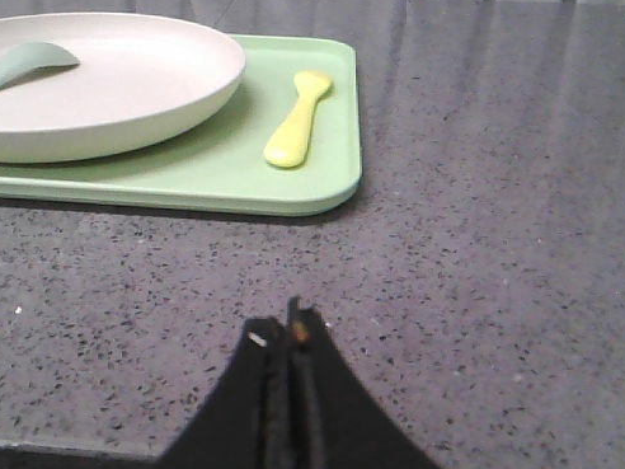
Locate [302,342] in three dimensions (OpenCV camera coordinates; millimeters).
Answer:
(-2, 17, 101)

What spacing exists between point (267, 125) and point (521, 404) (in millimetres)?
230

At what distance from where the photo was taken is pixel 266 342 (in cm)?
10.1

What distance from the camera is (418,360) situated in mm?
220

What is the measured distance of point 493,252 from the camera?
0.278 m

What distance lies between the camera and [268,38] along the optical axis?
1.650 ft

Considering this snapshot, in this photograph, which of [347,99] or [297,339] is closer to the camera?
[297,339]

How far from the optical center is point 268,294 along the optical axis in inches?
9.66

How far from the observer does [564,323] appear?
0.241 meters

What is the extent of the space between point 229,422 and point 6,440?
0.135 metres

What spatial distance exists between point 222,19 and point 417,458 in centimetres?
59.3

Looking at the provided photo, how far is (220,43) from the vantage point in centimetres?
43.1

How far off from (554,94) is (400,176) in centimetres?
18.1

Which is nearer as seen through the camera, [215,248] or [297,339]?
[297,339]

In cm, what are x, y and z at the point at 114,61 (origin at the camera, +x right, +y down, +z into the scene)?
(-14.7, -12.9, 45.3)

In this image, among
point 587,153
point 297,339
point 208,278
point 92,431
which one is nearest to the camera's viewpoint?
point 297,339

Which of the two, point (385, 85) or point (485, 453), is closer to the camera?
point (485, 453)

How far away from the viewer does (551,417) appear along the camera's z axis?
20.4 cm

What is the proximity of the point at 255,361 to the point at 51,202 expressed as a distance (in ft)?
0.771

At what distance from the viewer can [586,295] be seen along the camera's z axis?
10.09 inches

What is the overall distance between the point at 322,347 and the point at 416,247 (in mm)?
185

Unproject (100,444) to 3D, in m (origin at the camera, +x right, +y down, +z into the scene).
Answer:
(-0.062, 0.061, 0.184)

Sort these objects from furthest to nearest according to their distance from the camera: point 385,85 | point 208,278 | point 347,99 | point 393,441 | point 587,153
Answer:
point 385,85 > point 347,99 > point 587,153 > point 208,278 > point 393,441
